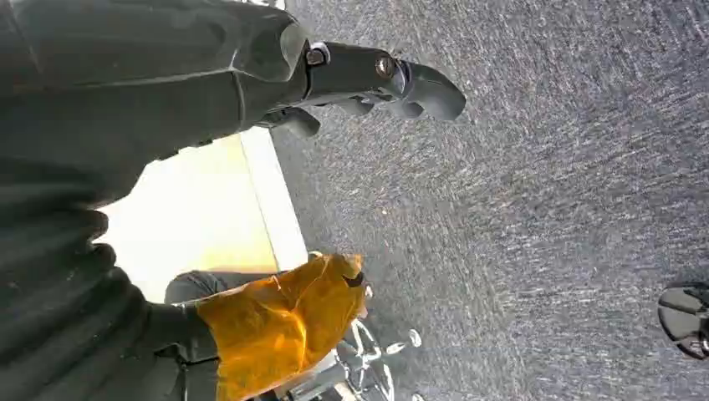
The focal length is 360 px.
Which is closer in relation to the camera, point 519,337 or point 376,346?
point 519,337

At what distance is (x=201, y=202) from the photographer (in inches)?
44.50

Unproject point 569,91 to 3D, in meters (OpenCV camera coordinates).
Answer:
(0.294, -0.156, 0.499)

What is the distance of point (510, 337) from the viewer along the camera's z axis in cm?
65.1

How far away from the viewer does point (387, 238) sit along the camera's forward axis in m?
0.882

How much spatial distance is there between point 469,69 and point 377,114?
0.865 ft

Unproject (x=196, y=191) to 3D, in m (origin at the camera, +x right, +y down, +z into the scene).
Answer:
(-0.518, -0.034, 1.128)

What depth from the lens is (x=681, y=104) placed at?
0.407 meters

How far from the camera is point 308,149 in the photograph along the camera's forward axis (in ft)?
3.665

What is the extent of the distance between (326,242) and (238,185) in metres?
0.363

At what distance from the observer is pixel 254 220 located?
1.204 m

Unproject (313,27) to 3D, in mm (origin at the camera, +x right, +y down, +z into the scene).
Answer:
(-130, -488, 991)

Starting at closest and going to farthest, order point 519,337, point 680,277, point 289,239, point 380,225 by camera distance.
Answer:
1. point 680,277
2. point 519,337
3. point 380,225
4. point 289,239

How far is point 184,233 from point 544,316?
3.230 ft

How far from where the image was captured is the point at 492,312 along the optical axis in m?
0.673

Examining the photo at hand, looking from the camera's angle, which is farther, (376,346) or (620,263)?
(376,346)

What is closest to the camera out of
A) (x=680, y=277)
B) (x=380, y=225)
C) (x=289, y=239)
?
(x=680, y=277)

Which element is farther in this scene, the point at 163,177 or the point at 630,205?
the point at 163,177

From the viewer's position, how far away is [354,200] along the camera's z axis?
0.964 m

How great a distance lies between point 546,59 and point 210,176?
0.999 meters

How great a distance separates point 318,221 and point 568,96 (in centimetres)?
79.5

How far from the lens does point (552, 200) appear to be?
0.546 metres

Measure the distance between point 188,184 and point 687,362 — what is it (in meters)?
1.195
